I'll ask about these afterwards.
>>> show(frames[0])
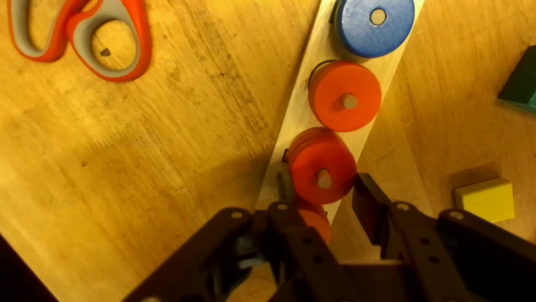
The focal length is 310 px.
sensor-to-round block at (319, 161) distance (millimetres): 162
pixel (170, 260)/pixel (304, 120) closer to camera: pixel (170, 260)
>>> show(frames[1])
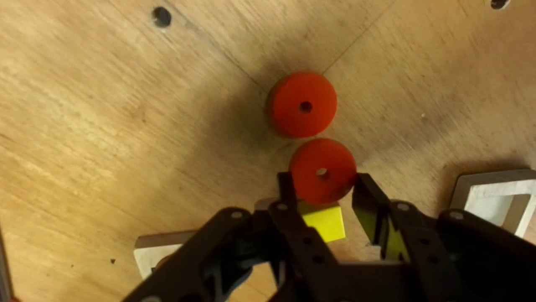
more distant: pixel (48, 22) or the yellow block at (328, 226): yellow block at (328, 226)
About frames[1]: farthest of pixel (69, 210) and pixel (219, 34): pixel (69, 210)
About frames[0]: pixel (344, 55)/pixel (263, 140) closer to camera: pixel (344, 55)
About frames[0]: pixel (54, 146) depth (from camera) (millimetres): 204
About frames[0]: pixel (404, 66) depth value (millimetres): 186
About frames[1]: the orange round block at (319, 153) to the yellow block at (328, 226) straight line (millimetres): 62
